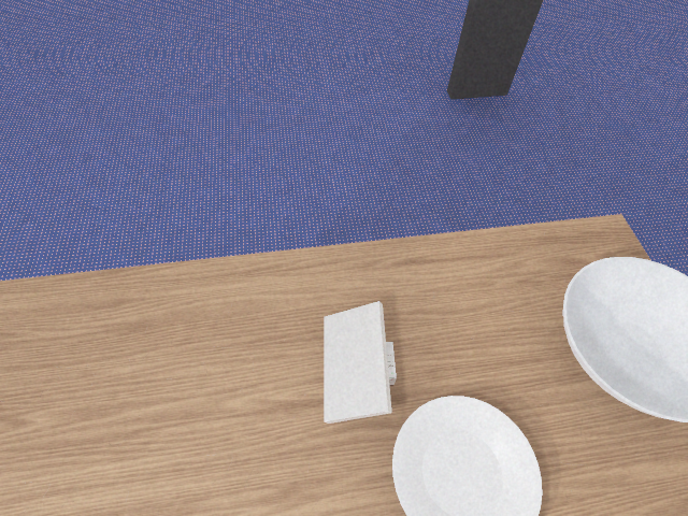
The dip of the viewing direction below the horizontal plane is 56°.
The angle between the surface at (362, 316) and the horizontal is 31°.
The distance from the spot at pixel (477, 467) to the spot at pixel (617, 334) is 243 millimeters.
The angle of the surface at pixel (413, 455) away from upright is 60°.
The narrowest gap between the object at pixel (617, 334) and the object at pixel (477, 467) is 93 millimeters.
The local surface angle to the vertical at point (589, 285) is 35°.
